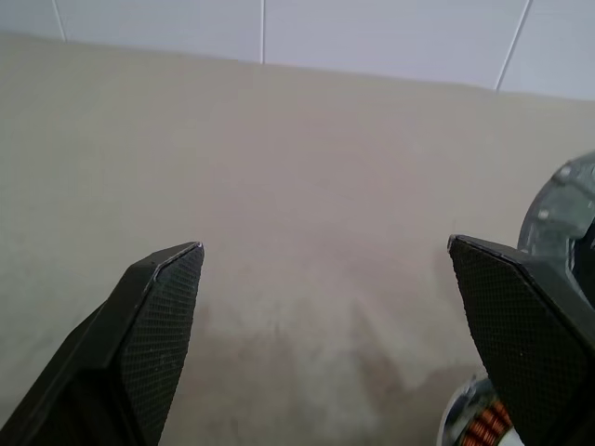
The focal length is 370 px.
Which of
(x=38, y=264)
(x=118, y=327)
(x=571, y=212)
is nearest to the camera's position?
(x=118, y=327)

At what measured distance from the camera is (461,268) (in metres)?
0.096

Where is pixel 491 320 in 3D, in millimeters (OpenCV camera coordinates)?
(44, 21, 81)

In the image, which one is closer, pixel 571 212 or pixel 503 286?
pixel 503 286

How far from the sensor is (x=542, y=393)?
0.214 ft

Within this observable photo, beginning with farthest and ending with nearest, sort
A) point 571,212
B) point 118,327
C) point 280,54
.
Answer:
1. point 280,54
2. point 571,212
3. point 118,327

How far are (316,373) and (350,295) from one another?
4.7cm

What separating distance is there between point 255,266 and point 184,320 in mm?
109

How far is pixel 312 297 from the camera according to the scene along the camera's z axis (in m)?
0.181

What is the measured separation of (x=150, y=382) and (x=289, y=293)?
0.119m

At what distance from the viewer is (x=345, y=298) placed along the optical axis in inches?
7.16

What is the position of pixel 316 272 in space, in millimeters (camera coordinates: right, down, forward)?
(12, 26, 195)

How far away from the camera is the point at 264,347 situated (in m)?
0.158

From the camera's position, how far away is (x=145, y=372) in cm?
6.6

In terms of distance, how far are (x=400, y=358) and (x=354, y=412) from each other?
0.106ft

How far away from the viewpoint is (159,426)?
0.235ft

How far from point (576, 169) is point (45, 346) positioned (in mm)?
218

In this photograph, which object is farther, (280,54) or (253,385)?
(280,54)

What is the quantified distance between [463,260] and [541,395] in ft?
0.121

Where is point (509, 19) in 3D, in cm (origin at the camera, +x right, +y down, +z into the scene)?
(30.6, -29.3, 51.5)

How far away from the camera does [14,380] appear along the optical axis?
14.0 centimetres

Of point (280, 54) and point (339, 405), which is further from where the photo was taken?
point (280, 54)

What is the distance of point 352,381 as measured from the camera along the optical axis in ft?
0.485
